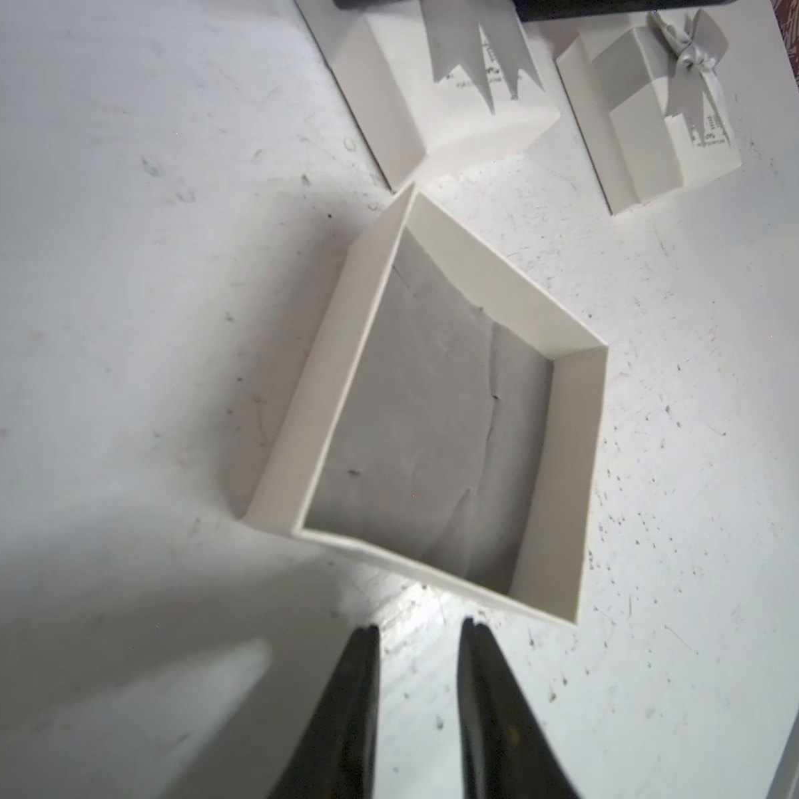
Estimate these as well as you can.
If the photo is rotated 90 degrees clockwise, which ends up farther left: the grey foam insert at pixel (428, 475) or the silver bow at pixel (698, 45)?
the grey foam insert
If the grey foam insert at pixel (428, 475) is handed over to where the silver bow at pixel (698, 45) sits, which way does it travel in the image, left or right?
right
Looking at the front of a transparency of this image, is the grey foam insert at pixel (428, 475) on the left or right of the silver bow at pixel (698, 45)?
left
